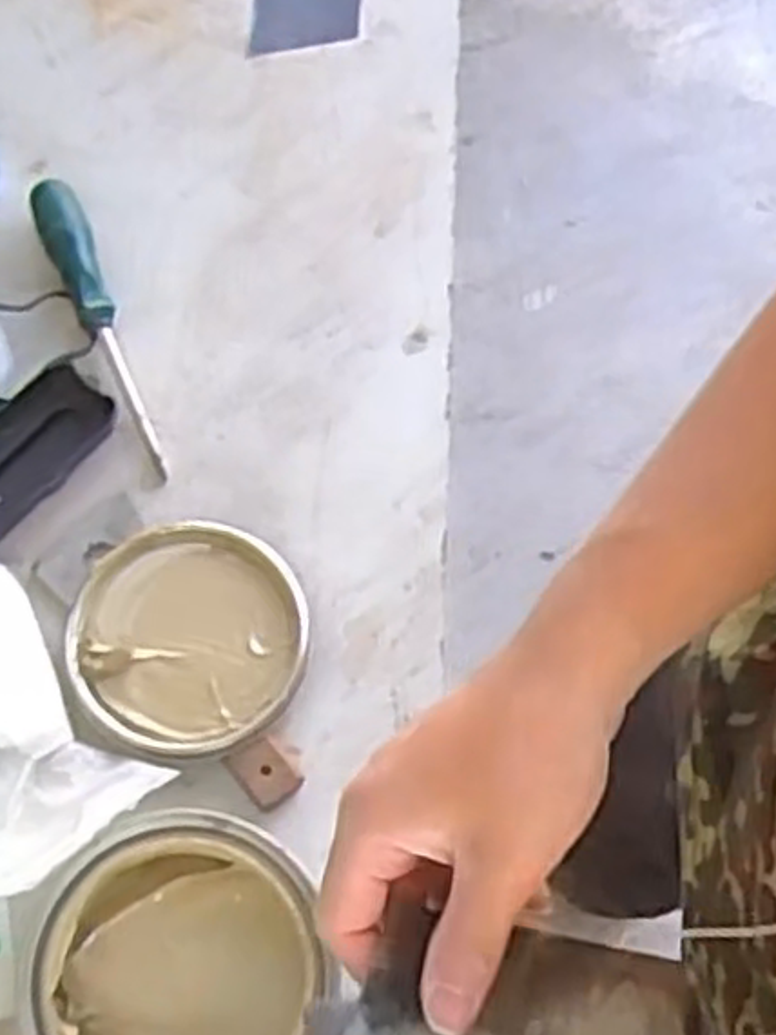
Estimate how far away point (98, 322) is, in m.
0.675
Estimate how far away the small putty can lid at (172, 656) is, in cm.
61.8
